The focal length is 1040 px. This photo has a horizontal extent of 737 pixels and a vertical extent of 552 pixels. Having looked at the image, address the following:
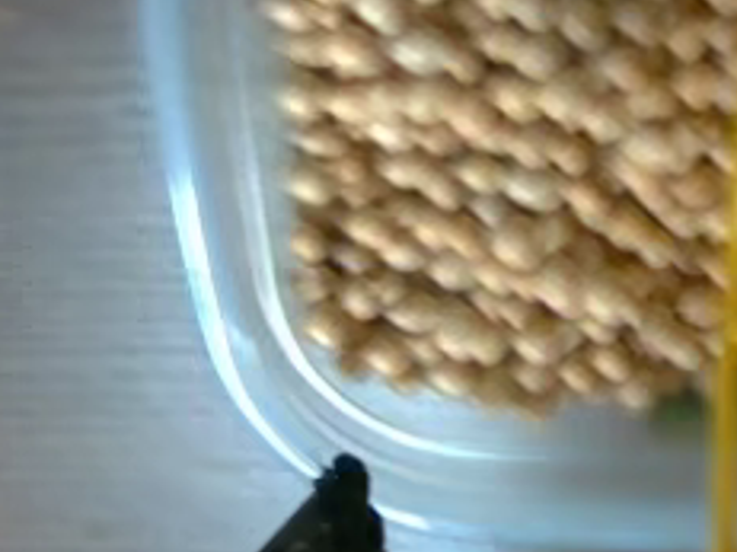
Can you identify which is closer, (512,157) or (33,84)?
(512,157)

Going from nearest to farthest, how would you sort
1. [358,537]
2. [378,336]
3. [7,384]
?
[358,537]
[378,336]
[7,384]

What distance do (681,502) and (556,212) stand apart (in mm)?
48

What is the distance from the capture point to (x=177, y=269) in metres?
0.23

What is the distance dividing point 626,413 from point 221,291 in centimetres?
6.4

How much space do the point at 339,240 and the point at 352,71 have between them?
2.6 cm

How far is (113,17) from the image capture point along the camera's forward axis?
20.1 cm

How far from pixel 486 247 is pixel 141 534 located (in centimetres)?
15.5

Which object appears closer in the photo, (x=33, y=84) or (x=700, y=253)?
(x=700, y=253)

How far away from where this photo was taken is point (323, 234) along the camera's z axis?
15.0cm

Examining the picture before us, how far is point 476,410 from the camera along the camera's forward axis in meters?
0.16

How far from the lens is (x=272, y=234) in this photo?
5.68 inches

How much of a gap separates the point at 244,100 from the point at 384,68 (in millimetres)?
20

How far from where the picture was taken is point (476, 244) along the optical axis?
14.8cm

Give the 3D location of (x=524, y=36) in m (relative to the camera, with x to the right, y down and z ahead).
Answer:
(0.021, -0.032, 0.135)

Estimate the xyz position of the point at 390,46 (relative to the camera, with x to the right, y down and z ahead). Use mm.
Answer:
(3, -31, 137)

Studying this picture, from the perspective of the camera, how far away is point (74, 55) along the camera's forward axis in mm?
207

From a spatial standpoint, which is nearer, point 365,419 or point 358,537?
point 358,537

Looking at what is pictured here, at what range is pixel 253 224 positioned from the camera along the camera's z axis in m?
0.14

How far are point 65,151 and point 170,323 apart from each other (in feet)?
0.14

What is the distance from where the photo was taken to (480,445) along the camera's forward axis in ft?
0.53

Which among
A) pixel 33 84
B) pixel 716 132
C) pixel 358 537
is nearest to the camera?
pixel 358 537

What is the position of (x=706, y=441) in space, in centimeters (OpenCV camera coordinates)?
(5.2, 2.6, 15.6)
